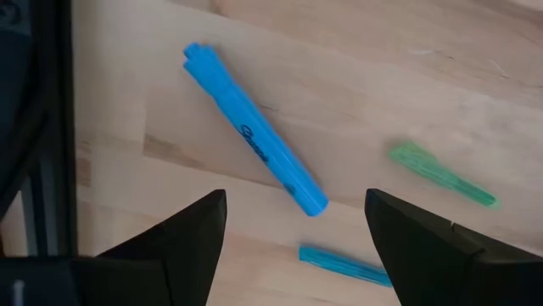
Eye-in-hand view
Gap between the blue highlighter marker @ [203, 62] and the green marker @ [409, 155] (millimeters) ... 48
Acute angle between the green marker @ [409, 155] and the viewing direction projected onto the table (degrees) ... 63
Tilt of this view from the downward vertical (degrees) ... 24
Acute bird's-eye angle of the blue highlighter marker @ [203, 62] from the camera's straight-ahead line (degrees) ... 37
